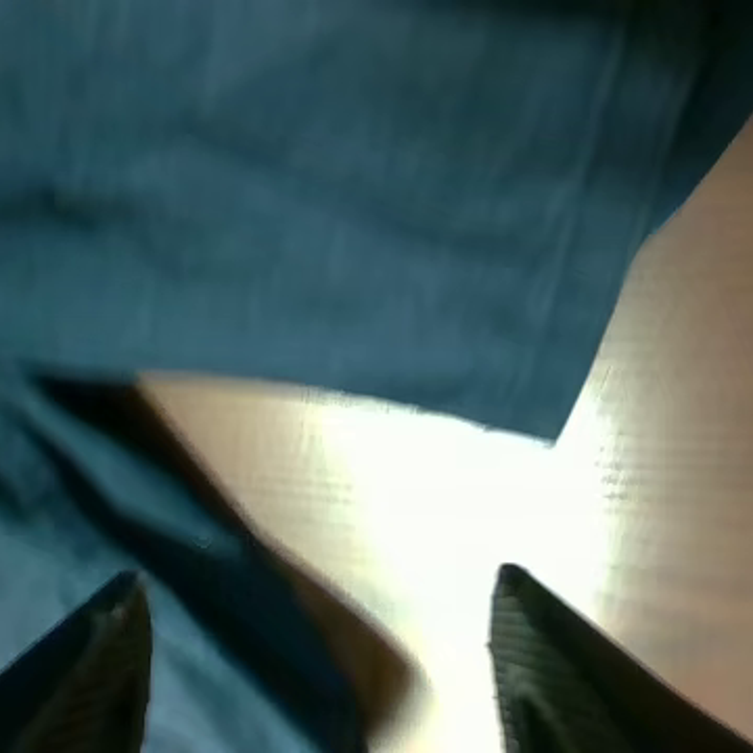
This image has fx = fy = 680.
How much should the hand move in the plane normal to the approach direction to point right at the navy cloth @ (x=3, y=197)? The gripper should go 3.8 in to the left and 1.3 in up.
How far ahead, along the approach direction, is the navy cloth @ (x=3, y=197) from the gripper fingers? It's 5.5 in.
